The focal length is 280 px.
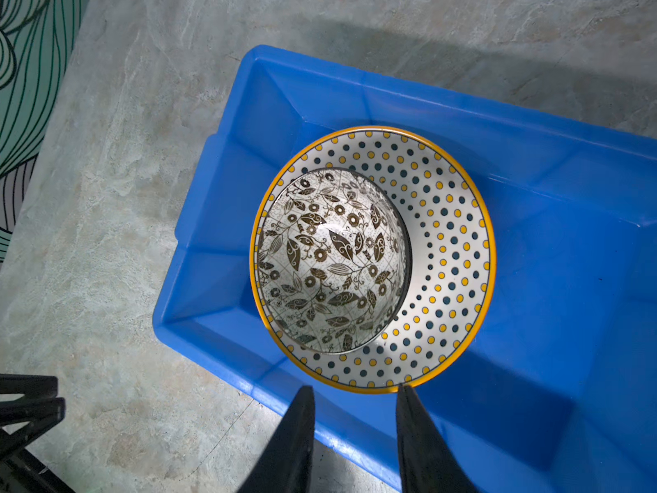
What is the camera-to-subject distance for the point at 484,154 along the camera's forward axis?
0.21 metres

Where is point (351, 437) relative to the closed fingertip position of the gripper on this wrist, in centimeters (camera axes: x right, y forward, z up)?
(0.9, 9.4, -7.2)

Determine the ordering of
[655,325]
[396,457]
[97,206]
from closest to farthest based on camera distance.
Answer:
1. [396,457]
2. [655,325]
3. [97,206]

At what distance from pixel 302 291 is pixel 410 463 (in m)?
0.17

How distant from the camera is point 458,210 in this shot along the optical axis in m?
0.22

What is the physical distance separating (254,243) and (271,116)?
0.12 metres

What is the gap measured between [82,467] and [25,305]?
232mm

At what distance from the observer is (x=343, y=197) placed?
0.21 m

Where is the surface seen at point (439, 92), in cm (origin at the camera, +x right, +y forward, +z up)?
(7.5, 17.9, 9.7)

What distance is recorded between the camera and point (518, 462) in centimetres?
22.6

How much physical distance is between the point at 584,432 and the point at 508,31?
0.34 m

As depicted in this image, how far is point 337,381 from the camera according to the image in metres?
0.23

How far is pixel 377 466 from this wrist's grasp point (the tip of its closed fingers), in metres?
0.12

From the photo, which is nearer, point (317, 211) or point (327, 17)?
point (317, 211)

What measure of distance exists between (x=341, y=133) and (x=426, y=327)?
170 mm

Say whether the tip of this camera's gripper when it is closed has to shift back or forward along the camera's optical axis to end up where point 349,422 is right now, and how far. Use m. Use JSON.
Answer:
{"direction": "forward", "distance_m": 0.108}

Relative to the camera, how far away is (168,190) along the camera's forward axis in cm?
38.2

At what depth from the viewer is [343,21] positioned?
1.030 ft

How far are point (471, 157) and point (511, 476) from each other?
24.1 centimetres

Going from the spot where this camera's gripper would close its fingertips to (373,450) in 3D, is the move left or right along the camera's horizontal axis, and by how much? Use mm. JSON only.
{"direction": "right", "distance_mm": 22}

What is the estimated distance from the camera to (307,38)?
1.076 ft

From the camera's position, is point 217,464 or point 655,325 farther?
point 217,464

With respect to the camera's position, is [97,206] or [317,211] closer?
[317,211]

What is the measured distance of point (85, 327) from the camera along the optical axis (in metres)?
0.41

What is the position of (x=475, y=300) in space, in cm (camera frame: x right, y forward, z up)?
(11.3, 20.3, -3.8)

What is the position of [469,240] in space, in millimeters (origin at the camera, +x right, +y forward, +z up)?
(114, 214, 4)

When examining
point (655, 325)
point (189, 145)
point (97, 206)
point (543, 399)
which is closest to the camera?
point (655, 325)
